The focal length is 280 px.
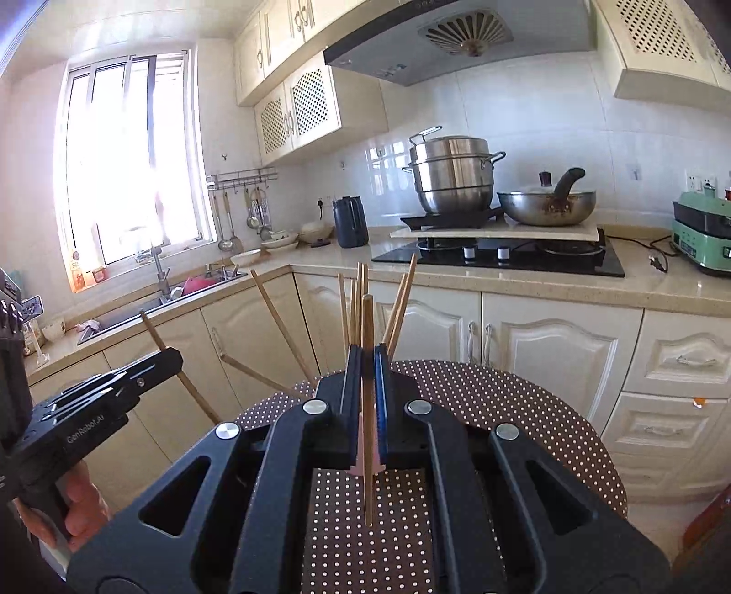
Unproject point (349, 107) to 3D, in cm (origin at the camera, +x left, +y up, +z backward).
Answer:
(8.4, 78.1, -109.5)

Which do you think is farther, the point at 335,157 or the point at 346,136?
the point at 335,157

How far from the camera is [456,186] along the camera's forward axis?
31.70 inches

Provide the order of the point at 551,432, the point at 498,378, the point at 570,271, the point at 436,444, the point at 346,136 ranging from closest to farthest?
the point at 436,444 < the point at 551,432 < the point at 498,378 < the point at 570,271 < the point at 346,136

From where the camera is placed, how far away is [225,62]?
4.082 feet

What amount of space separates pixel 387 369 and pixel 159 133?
1.865 m

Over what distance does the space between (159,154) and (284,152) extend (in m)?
0.785

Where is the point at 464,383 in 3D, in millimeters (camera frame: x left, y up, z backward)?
(-158, -166, -421)

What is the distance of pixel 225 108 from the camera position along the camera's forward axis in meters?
1.349

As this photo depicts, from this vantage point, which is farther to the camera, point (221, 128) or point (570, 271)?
point (221, 128)

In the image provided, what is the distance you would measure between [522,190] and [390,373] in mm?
745

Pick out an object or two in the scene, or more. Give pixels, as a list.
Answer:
- standing chopsticks [400, 306]
- chopstick [197, 393]

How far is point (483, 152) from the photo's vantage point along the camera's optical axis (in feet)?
2.548

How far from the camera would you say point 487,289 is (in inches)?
24.46

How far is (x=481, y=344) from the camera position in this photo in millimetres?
685

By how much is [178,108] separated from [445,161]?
1.623 m

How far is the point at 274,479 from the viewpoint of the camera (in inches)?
1.96

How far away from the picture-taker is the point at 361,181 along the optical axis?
1.542 meters
